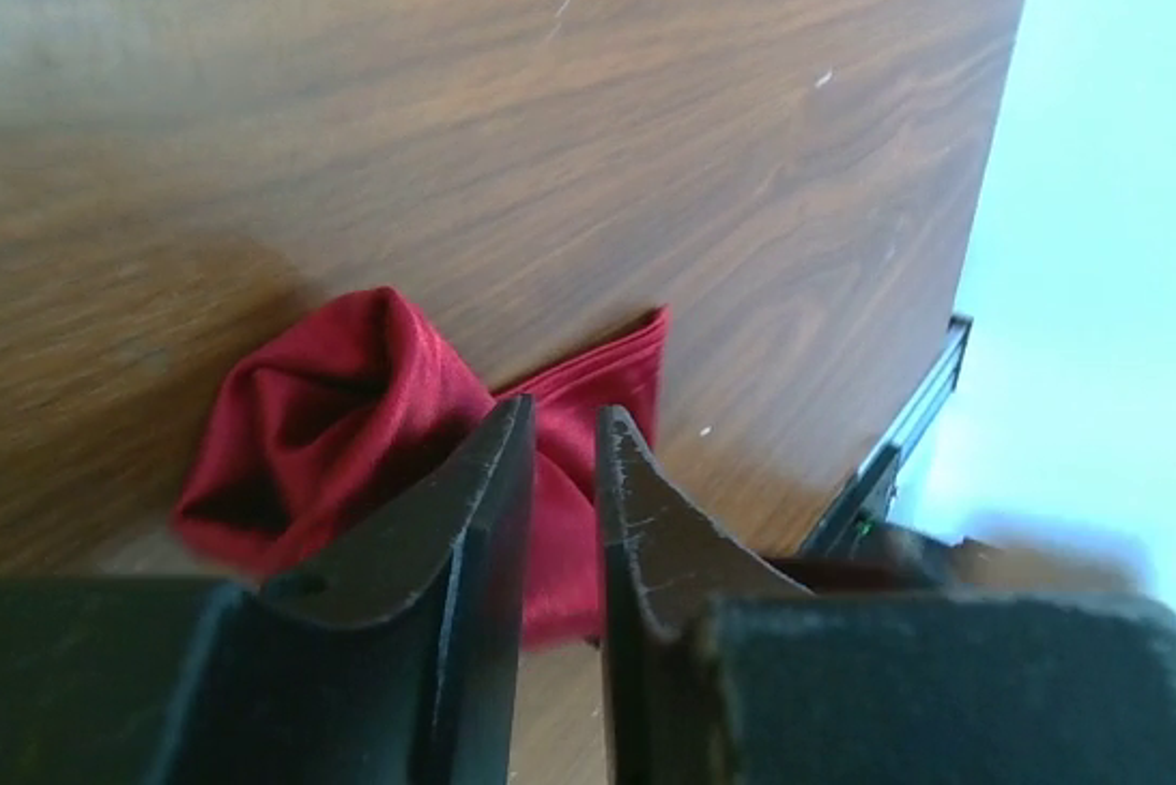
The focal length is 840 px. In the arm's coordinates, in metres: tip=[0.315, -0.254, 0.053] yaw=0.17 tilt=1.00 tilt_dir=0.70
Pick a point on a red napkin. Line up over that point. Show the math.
Red napkin: pixel (360, 401)
Spot straight below the gripper: (481, 384)
Gap right in the picture ≈ -0.024 m
Gap up in the picture ≈ 0.006 m, after correcting for the viewing angle (in raw pixels, the point is below the landing spot)
Picture right, in the arm's axes = (cos(yaw), sin(yaw)) = (cos(0.17), sin(0.17)) = (0.986, 0.169)
Picture up, in the arm's axes = (-sin(yaw), cos(yaw)) = (-0.169, 0.986)
Move = gap right · picture right + gap up · picture up = -0.024 · (0.986, 0.169) + 0.006 · (-0.169, 0.986) = (-0.025, 0.002) m
Goal = tip + move = (0.315, -0.254) + (-0.025, 0.002) = (0.290, -0.252) m
Length of the move = √((-0.025)² + 0.002²) = 0.025 m
Lined up already (within 0.02 m)? 0.025 ≥ 0.02, so no
